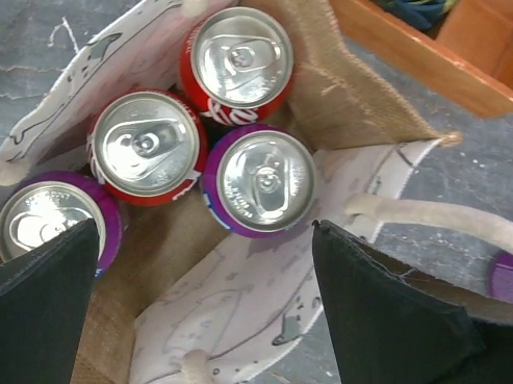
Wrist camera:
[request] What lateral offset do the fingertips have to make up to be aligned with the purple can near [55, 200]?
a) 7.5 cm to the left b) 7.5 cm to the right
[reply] a
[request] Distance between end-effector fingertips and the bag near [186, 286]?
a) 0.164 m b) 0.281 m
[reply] a
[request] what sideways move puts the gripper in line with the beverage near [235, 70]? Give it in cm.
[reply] 1.6 cm to the right
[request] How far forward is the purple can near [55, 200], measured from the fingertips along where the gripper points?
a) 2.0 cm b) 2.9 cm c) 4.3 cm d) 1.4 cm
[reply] c
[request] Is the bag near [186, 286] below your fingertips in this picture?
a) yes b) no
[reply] a
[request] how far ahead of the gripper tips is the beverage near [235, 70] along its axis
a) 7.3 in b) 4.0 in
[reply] b
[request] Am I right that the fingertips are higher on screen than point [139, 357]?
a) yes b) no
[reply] a
